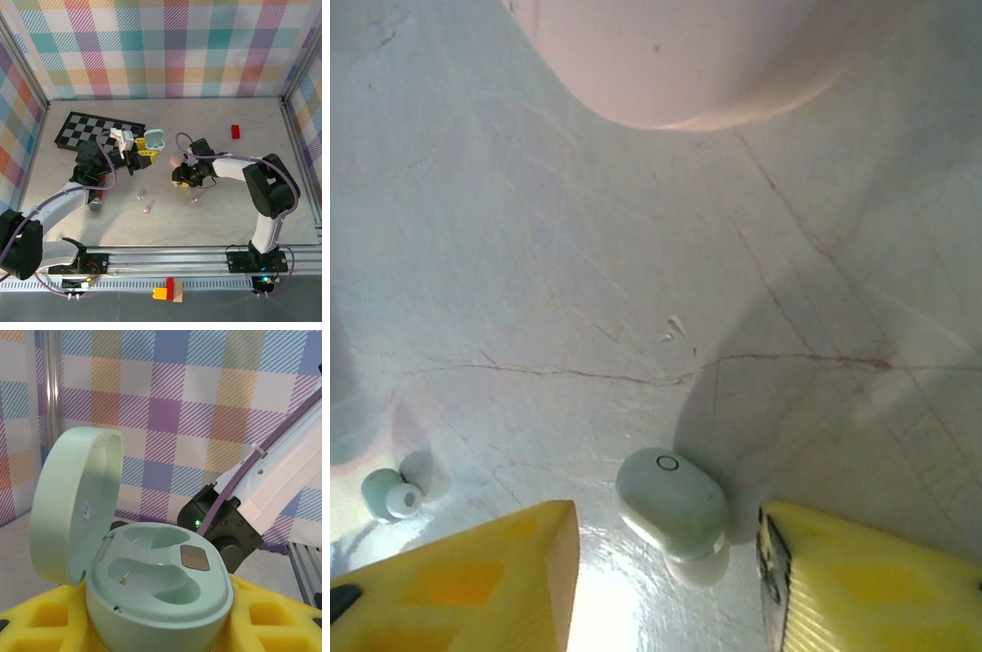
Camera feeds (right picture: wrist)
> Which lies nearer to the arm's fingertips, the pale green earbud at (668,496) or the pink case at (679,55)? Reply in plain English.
Of the pale green earbud at (668,496) and the pink case at (679,55), the one the claw is nearest to is the pale green earbud.
